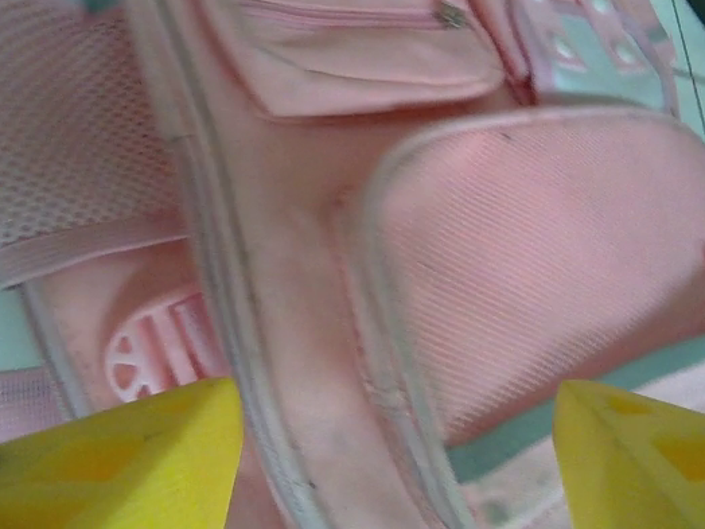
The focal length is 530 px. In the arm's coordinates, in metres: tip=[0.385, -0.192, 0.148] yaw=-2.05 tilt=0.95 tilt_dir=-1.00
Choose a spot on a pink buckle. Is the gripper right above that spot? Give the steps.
Pink buckle: at (162, 349)
Going straight down, the gripper lands at: (266, 400)
Error right in the picture ~ -0.021 m
Error up in the picture ~ 0.014 m
Picture right, in the arm's axes = (cos(yaw), sin(yaw)) = (cos(-2.05), sin(-2.05)) = (-0.461, -0.887)
Picture up, in the arm's axes = (-sin(yaw), cos(yaw)) = (0.887, -0.461)
Move = error right * picture right + error up * picture up = -0.021 * (-0.461, -0.887) + 0.014 * (0.887, -0.461) = (0.022, 0.012) m
New position = tip + move = (0.385, -0.192) + (0.022, 0.012) = (0.407, -0.180) m
Distance to move = sqrt(0.022**2 + 0.012**2) = 0.025 m
Lined up (within 0.02 m)? 0.025 >= 0.02, so no
